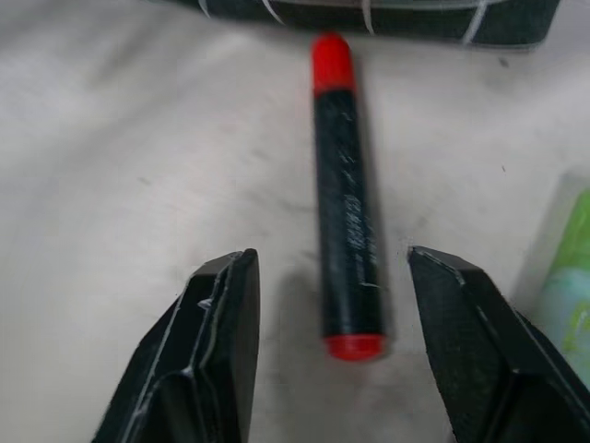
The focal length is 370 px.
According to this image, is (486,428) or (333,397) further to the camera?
(333,397)

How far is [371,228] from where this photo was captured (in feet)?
0.385

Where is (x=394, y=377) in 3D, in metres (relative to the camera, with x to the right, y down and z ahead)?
(0.030, 0.045, 0.105)

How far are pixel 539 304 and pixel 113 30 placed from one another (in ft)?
0.715

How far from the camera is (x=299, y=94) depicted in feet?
0.504

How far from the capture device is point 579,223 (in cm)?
11.6

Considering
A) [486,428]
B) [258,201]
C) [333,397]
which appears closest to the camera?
[486,428]

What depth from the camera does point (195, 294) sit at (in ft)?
0.232

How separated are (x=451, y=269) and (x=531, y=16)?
120mm

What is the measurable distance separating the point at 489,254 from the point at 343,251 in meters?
0.049

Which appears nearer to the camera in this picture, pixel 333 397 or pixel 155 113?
pixel 333 397

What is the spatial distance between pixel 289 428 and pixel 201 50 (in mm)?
161

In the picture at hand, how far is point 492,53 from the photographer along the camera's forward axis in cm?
15.1

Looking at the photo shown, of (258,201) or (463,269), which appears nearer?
(463,269)

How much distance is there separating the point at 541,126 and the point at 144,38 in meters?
0.181

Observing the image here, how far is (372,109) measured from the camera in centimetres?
14.6

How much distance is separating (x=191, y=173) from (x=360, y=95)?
76mm

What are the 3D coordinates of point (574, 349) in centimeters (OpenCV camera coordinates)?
(7.7, 3.4, 9.7)

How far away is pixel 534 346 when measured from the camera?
62mm

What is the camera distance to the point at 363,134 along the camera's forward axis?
142mm

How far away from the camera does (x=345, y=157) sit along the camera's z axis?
0.411 ft

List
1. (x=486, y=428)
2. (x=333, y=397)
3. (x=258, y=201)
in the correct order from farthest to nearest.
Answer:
(x=258, y=201), (x=333, y=397), (x=486, y=428)

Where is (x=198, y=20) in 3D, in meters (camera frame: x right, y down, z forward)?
(-0.045, -0.100, 0.179)
